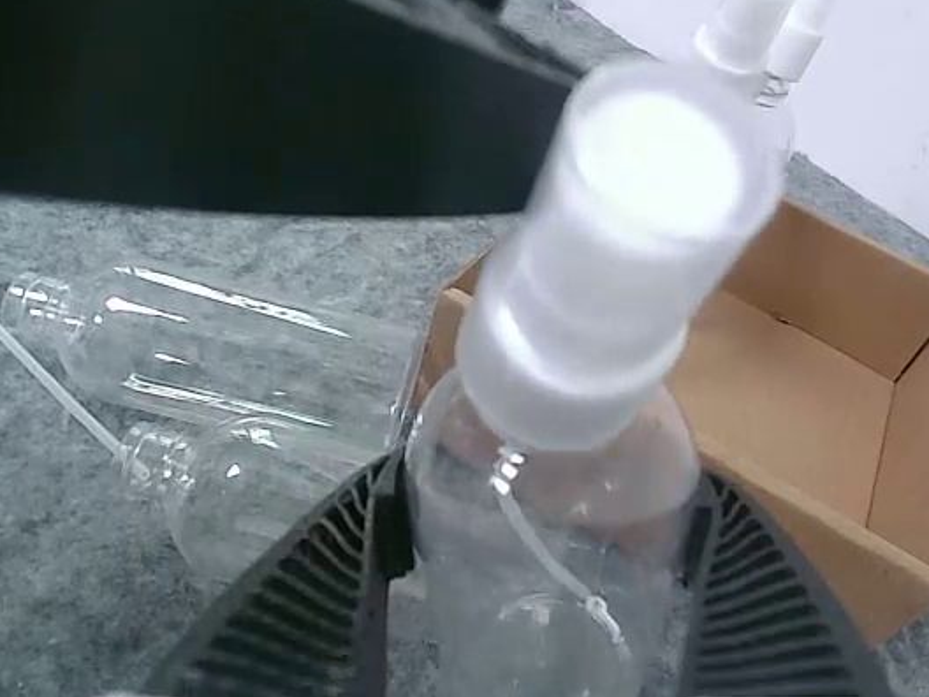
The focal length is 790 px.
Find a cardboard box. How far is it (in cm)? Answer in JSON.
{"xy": [822, 374], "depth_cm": 33.7}
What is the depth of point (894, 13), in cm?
42.9
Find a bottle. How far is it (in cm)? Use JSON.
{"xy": [150, 338], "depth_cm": 25.1}
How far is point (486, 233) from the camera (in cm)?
34.4
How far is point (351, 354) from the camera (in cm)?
27.1
